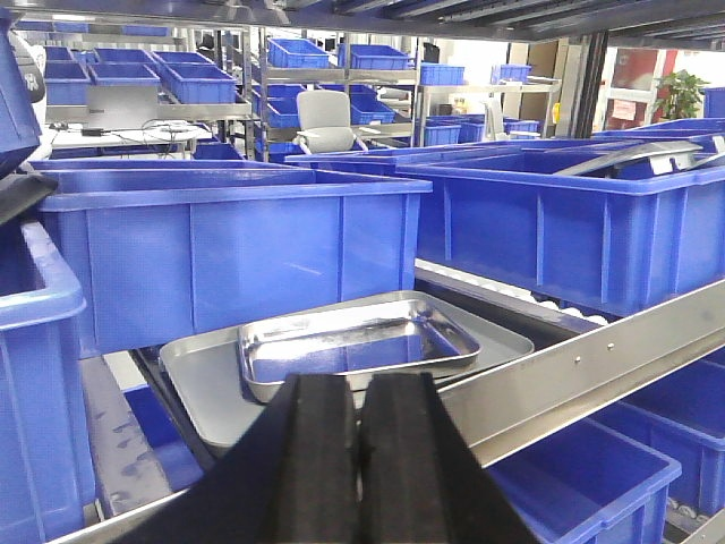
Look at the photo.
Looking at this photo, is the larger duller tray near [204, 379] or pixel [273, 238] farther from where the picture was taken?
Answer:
pixel [273, 238]
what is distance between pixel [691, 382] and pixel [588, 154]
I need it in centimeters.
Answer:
48.4 cm
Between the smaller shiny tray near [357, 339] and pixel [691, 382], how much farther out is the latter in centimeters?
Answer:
43.7 cm
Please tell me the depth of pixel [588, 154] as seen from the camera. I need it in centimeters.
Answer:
110.9 cm
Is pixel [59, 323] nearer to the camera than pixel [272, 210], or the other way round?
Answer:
pixel [59, 323]
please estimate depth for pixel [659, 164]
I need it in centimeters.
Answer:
69.1 cm
